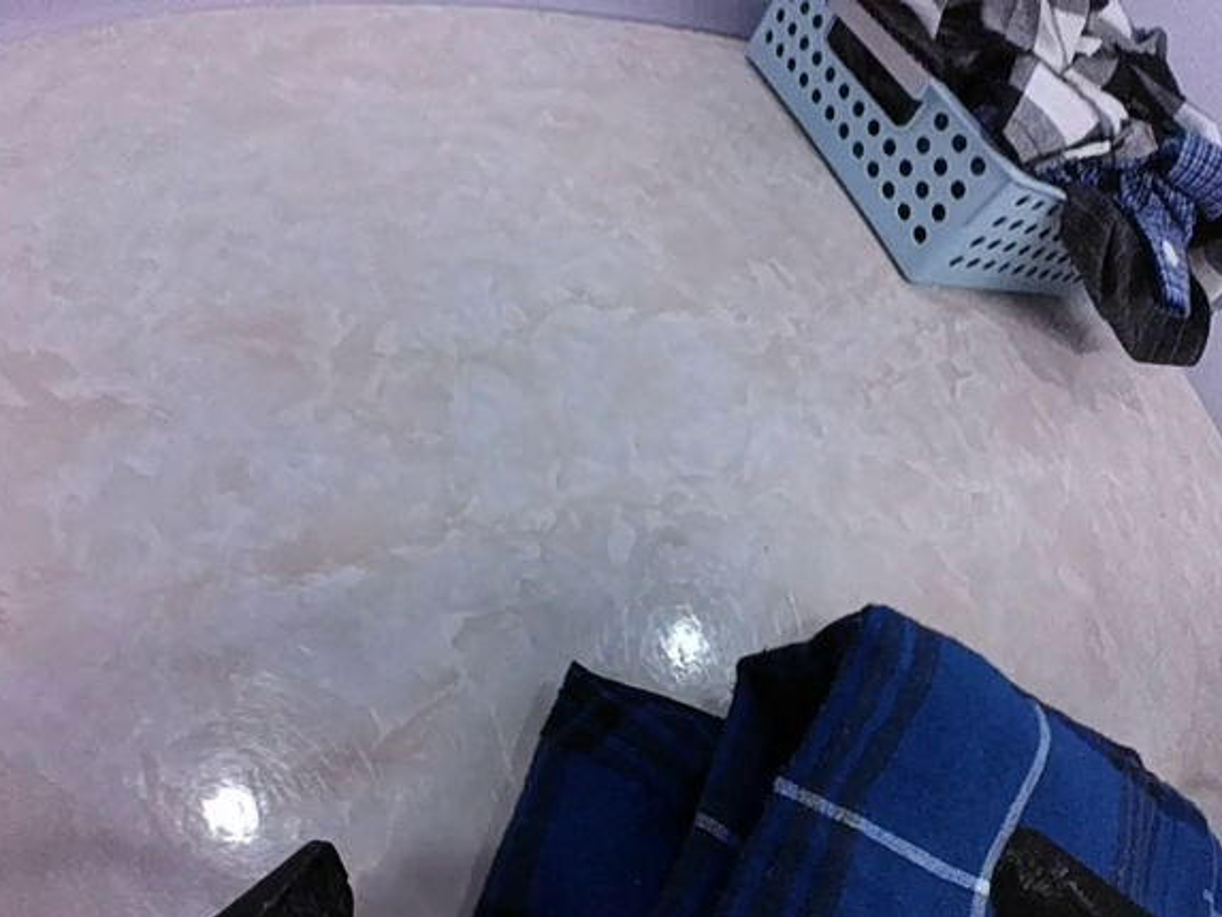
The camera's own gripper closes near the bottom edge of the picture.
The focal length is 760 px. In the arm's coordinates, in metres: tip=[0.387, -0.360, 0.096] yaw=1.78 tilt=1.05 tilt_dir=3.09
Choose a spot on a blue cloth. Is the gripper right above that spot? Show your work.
Blue cloth: at (1193, 180)
Where the gripper would land: (536, 900)
Gap right in the image ≈ 0.264 m
Gap up in the image ≈ 0.274 m
Image right, in the arm's axes = (cos(yaw), sin(yaw)) = (cos(1.78), sin(1.78)) = (-0.208, 0.978)
Image up, in the arm's axes = (-sin(yaw), cos(yaw)) = (-0.978, -0.208)
Move = gap right × image right + gap up × image up = 0.264 × (-0.208, 0.978) + 0.274 × (-0.978, -0.208) = (-0.323, 0.201) m
Goal = tip + move = (0.387, -0.360) + (-0.323, 0.201) = (0.064, -0.159) m
Distance to move = √((-0.323)² + 0.201²) = 0.380 m
Lined up (within 0.02 m)? 0.380 ≥ 0.02, so no
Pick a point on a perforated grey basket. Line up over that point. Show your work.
Perforated grey basket: at (960, 218)
Where the gripper would land: (536, 900)
Gap right in the image ≈ 0.157 m
Gap up in the image ≈ 0.258 m
Image right, in the arm's axes = (cos(yaw), sin(yaw)) = (cos(1.78), sin(1.78)) = (-0.208, 0.978)
Image up, in the arm's axes = (-sin(yaw), cos(yaw)) = (-0.978, -0.208)
Move = gap right × image right + gap up × image up = 0.157 × (-0.208, 0.978) + 0.258 × (-0.978, -0.208) = (-0.285, 0.100) m
Goal = tip + move = (0.387, -0.360) + (-0.285, 0.100) = (0.102, -0.260) m
Distance to move = √((-0.285)² + 0.100²) = 0.302 m
Already lined up (within 0.02 m)? 0.302 ≥ 0.02, so no
